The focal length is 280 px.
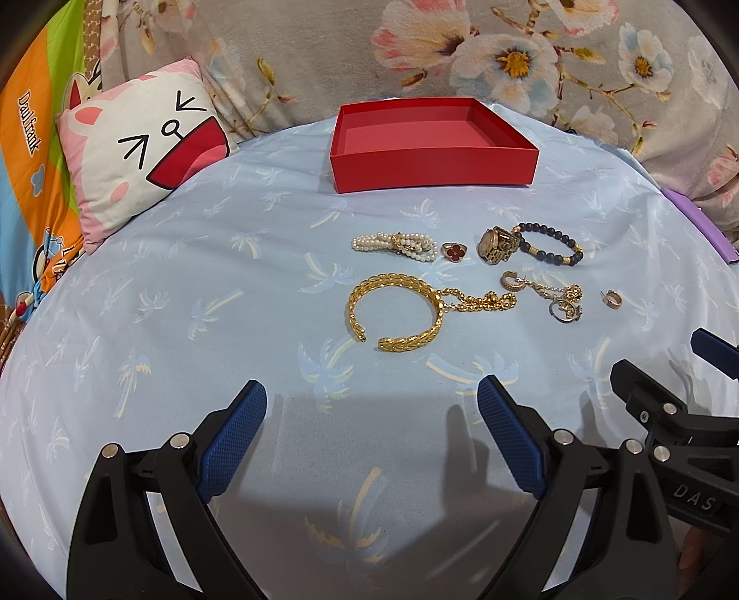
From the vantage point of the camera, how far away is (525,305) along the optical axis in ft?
0.561

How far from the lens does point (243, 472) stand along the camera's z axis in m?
0.110

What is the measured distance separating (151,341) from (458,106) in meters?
0.556

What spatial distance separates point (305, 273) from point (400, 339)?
3.65 inches

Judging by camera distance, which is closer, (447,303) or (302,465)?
(302,465)

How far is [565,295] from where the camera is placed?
17.2 cm

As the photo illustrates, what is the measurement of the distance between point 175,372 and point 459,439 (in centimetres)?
17.4

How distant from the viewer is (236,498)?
100 mm

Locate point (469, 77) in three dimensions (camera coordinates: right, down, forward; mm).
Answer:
(186, -416, 386)

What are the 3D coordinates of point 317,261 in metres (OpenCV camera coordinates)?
(-0.041, -0.030, 0.218)

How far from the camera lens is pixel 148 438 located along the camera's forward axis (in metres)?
0.117

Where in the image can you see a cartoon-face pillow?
(143,153)

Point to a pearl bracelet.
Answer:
(395, 243)

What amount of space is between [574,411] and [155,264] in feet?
1.241

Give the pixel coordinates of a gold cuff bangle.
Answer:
(393, 312)

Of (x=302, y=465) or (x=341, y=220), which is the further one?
(x=341, y=220)

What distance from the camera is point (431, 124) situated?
1.387 feet

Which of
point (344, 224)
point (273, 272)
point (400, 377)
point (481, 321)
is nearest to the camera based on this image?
point (400, 377)

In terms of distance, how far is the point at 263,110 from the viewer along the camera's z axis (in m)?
0.483

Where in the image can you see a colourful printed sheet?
(33, 153)

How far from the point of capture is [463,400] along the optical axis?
13.1 centimetres

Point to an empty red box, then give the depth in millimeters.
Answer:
(432, 159), 272 millimeters

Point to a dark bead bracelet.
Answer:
(552, 243)
